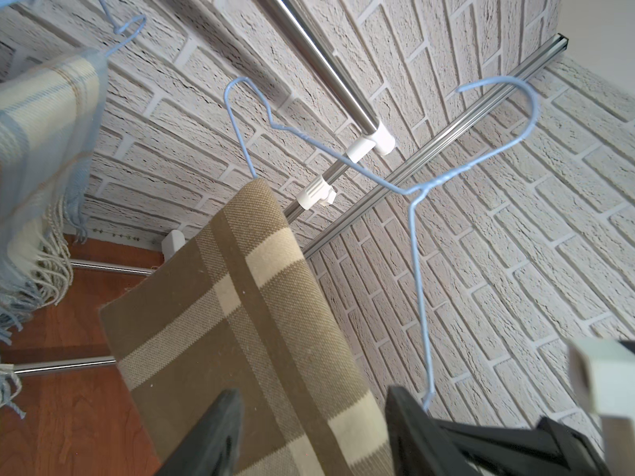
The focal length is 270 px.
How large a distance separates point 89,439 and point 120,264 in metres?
0.28

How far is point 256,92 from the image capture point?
1.518ft

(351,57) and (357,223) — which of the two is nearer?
(351,57)

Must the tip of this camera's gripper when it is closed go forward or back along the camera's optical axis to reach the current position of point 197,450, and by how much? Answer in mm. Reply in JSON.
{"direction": "back", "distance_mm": 30}

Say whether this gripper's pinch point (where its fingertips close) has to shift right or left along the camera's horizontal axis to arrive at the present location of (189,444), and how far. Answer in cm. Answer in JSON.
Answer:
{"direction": "left", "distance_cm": 3.2}

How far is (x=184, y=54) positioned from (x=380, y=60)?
335 mm

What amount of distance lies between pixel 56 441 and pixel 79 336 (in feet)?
0.43

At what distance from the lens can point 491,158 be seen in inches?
26.54

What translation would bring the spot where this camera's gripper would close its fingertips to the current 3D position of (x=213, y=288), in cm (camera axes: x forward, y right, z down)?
(13.3, -8.8, -1.2)

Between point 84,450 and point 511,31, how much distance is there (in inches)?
39.84

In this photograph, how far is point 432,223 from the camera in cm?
71.9

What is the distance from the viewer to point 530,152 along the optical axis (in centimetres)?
63.0

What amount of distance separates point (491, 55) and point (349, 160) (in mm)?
501

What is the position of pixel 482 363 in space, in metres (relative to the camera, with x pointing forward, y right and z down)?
(0.595, 0.369, 0.263)

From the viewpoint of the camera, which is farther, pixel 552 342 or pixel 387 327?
pixel 387 327

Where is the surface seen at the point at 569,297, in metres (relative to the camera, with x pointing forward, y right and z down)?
(0.536, 0.505, 0.112)

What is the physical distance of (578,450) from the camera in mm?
173

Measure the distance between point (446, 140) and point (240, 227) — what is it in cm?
70.1

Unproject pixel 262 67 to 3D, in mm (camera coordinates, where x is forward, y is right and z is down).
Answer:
(436, -89, -257)

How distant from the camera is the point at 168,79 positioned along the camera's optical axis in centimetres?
40.0

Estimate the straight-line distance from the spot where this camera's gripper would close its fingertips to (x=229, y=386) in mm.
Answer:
149

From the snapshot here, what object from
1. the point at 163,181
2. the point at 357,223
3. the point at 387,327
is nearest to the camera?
the point at 163,181

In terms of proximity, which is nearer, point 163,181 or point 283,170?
point 163,181

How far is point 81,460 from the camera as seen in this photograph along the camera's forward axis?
33.6 centimetres

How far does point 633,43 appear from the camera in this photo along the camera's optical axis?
519 mm

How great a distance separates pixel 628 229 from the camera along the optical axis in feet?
1.68

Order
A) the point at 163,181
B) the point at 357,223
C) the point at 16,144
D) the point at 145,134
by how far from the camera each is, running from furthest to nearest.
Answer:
the point at 357,223, the point at 163,181, the point at 145,134, the point at 16,144
